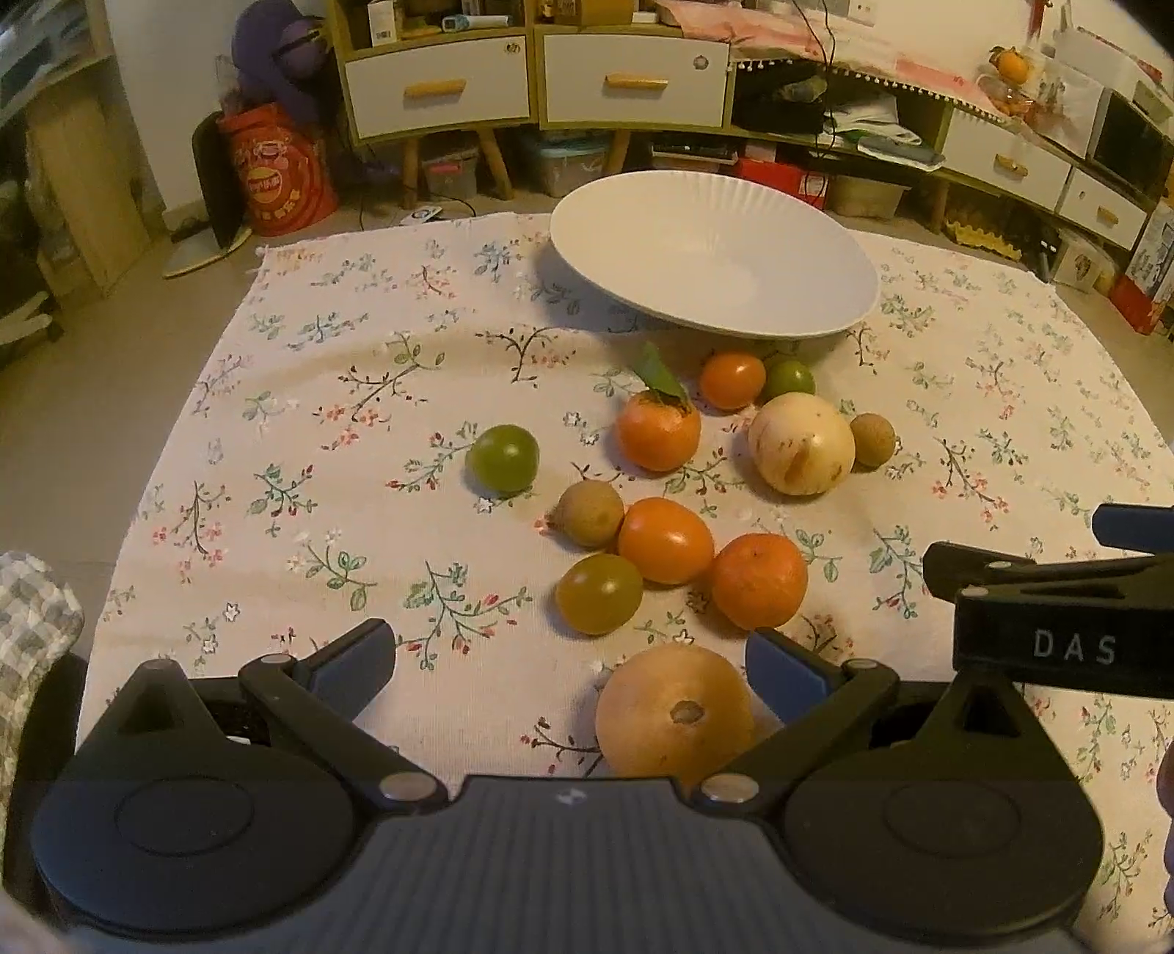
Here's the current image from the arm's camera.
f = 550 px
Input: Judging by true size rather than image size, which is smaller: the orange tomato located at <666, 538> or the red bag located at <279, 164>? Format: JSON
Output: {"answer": "orange tomato"}
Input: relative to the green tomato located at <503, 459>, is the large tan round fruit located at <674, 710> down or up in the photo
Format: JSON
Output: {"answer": "down"}
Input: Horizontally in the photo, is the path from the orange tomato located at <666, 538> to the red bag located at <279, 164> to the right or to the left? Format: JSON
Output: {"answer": "left"}
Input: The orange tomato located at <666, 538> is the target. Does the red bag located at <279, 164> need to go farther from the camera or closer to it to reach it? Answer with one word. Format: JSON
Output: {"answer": "closer"}
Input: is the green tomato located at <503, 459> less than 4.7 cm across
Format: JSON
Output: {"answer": true}
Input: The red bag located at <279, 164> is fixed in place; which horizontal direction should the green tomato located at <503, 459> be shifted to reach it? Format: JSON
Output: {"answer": "left"}
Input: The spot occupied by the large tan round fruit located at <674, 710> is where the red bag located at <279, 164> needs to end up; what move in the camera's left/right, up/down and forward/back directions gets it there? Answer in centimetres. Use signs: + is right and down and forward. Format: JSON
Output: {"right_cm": 69.2, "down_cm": 83.0, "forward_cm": -78.6}
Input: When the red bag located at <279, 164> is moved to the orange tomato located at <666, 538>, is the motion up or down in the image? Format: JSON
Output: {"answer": "down"}
